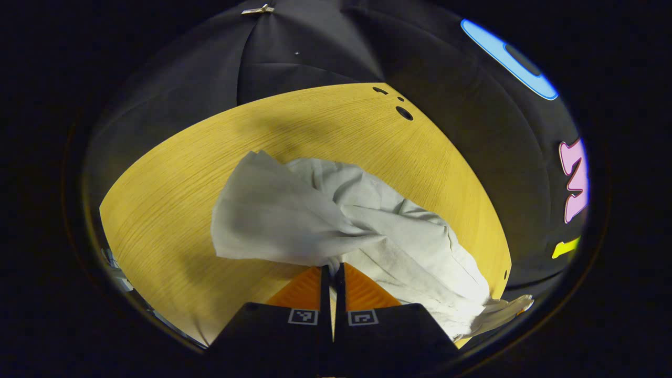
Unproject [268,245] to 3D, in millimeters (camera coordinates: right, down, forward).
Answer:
(-54, 49, 121)

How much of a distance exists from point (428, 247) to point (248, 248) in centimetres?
18.9

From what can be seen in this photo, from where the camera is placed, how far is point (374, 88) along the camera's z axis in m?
0.366

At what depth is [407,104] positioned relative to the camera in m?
0.389

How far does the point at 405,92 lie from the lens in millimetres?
394

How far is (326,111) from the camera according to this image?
235 millimetres

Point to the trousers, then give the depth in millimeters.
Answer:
(294,209), 138 millimeters

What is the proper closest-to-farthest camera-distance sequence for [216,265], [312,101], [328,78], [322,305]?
[322,305] < [216,265] < [312,101] < [328,78]

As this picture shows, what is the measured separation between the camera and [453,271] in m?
0.172

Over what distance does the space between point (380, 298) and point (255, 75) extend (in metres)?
0.607

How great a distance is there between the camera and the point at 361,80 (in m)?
0.415

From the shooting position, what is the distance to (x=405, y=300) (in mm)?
128

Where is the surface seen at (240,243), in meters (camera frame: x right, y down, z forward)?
(-0.077, 0.047, 0.114)

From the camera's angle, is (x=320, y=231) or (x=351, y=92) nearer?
(x=320, y=231)

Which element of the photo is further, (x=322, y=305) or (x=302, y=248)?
(x=302, y=248)

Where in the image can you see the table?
(173, 209)

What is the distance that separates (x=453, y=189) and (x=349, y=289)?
30.5 centimetres

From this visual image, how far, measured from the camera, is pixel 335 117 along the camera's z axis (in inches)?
9.29

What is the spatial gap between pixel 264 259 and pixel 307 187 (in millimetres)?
82
